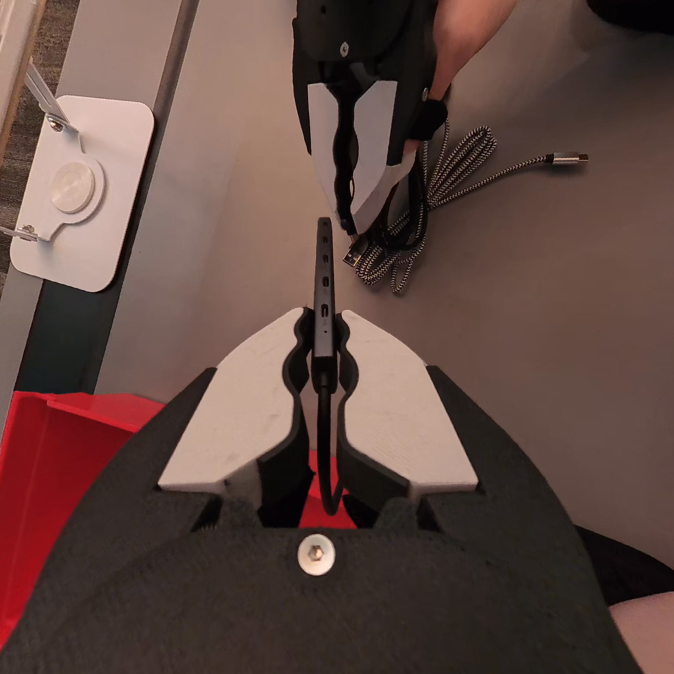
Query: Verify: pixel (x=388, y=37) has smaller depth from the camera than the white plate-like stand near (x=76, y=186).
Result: yes
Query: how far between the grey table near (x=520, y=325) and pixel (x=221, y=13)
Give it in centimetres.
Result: About 45.4 centimetres.
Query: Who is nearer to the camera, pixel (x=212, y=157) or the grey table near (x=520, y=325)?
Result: The grey table near (x=520, y=325), I think.
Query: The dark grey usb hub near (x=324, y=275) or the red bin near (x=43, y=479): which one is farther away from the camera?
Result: The red bin is further away.
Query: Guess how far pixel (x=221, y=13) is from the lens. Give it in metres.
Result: Roughly 0.342 metres.
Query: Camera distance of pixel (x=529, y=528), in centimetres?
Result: Pixel (x=529, y=528) sits about 5.9 centimetres away.
